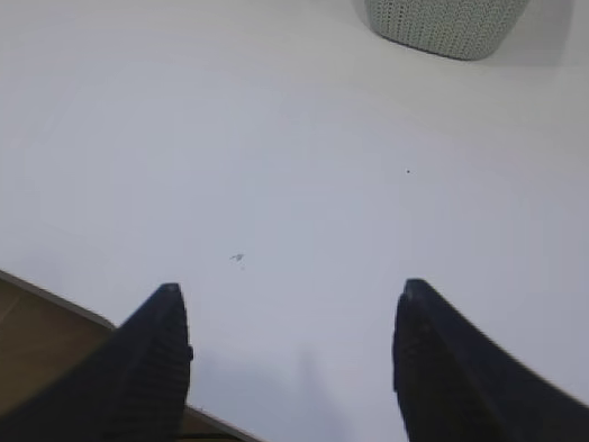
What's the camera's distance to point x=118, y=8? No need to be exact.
around 52 cm
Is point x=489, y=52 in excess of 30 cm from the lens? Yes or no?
yes
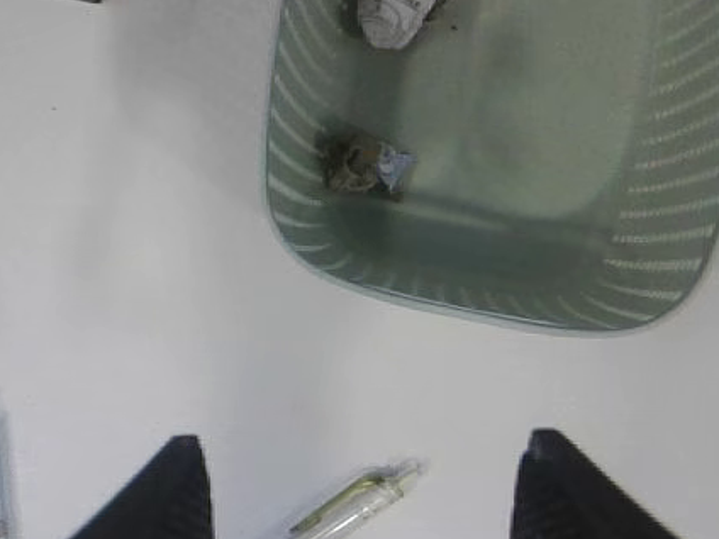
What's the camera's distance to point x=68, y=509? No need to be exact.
around 36 cm
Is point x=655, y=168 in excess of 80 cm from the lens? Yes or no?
no
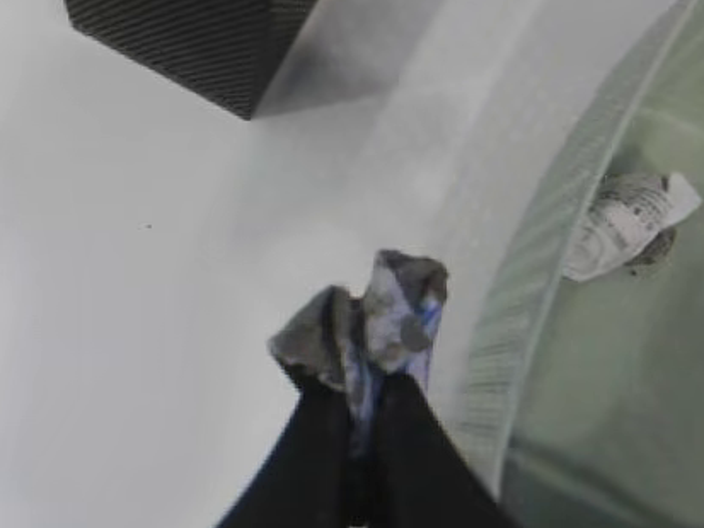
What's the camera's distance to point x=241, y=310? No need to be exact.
around 28 cm
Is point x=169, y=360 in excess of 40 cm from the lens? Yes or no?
no
